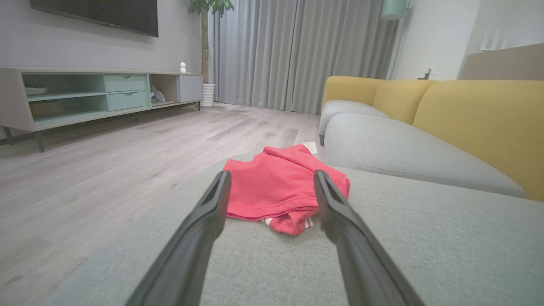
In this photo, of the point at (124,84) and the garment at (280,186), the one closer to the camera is the garment at (280,186).
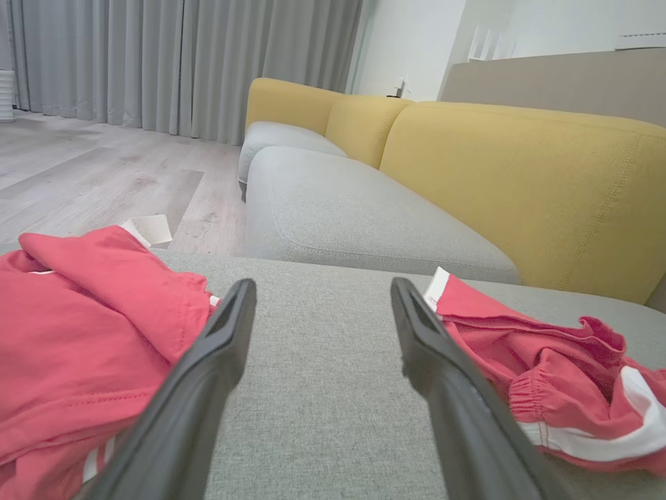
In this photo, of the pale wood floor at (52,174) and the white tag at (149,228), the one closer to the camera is the white tag.
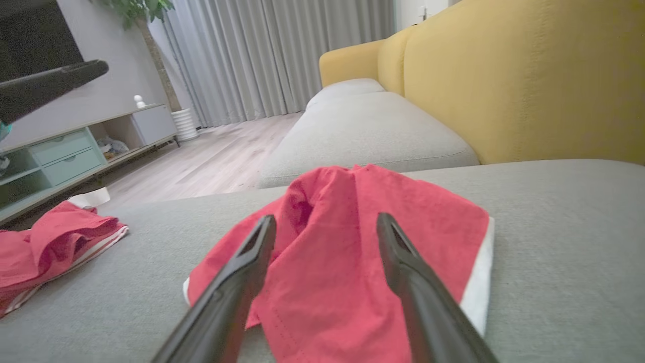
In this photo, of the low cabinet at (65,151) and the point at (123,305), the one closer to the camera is the point at (123,305).
